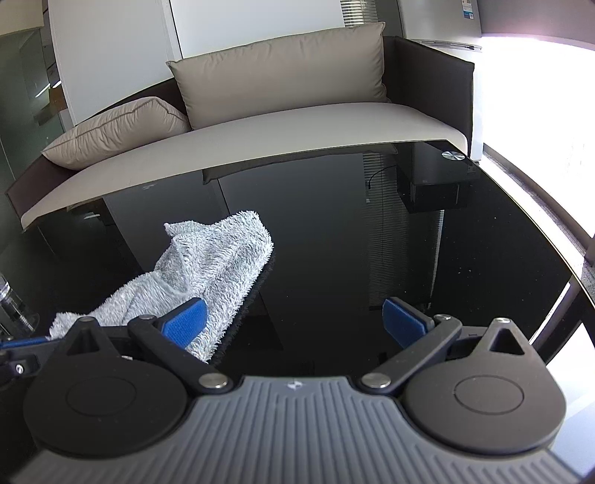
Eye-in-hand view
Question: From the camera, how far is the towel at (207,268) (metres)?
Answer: Approximately 0.228m

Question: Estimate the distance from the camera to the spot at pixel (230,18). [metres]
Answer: Approximately 1.089m

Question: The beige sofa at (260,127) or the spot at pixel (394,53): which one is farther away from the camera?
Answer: The spot at pixel (394,53)

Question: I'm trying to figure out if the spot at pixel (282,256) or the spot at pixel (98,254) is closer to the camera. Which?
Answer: The spot at pixel (282,256)

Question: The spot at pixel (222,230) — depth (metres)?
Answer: Approximately 0.269m

